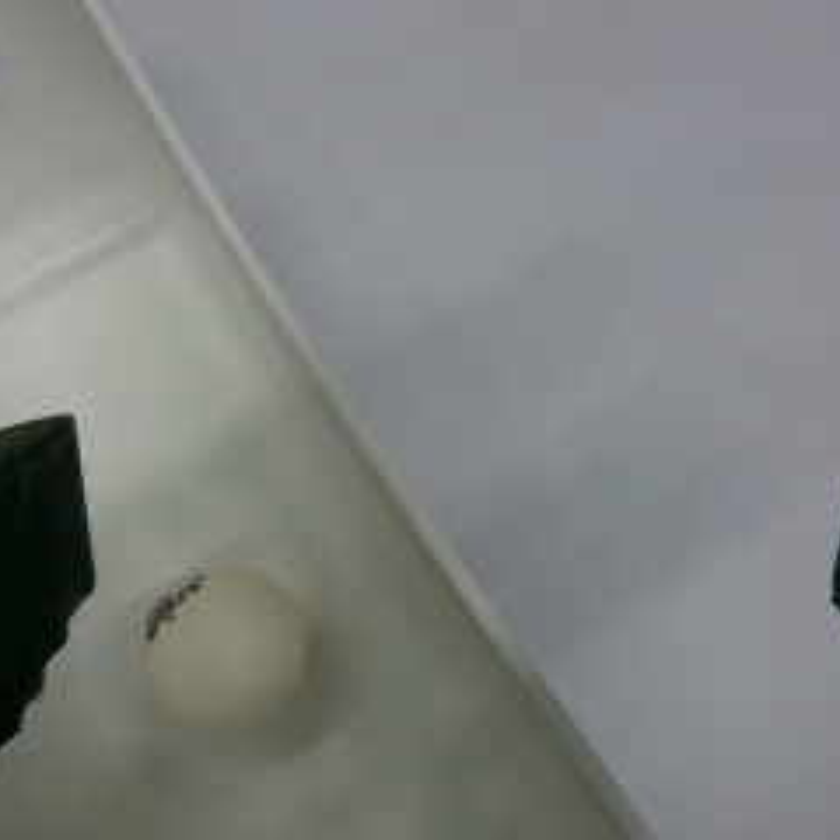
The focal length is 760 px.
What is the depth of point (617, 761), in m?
0.193
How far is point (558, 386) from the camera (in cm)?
23.0
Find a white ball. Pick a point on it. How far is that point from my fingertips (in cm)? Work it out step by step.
Where the fingertips would meet: pixel (457, 470), depth ~ 11.4 cm
White ball: pixel (222, 645), depth ~ 17.3 cm
Forward = object depth - fingertip depth = 17.3 - 11.4 = 5.9 cm
Right of the fingertips ~ -4.8 cm
Down from the fingertips ~ 4.4 cm
Total distance = sqrt(forward**2 + right**2 + down**2) = sqrt(5.9**2 + (-4.8)**2 + 4.4**2) = 8.8 cm
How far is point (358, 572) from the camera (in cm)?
21.2
